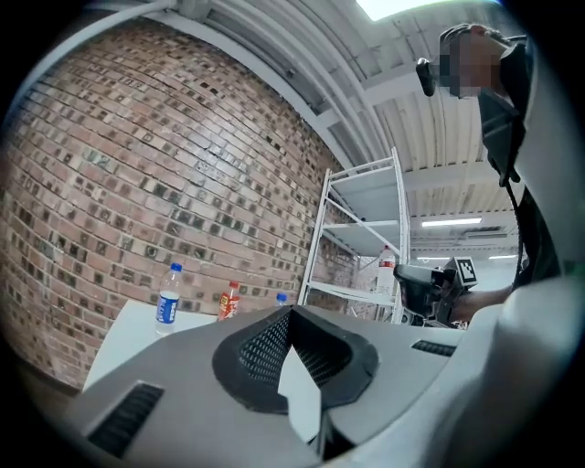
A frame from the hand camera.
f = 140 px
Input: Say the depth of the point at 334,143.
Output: 145.9 cm
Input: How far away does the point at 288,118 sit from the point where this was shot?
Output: 96.6 cm
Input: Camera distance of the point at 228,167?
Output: 64.9 cm
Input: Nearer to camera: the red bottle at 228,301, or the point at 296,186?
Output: The red bottle at 228,301
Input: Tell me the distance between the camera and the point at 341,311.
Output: 141.5 cm
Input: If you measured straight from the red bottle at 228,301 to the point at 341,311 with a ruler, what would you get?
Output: 142.2 cm
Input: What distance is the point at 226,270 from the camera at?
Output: 63.0 cm
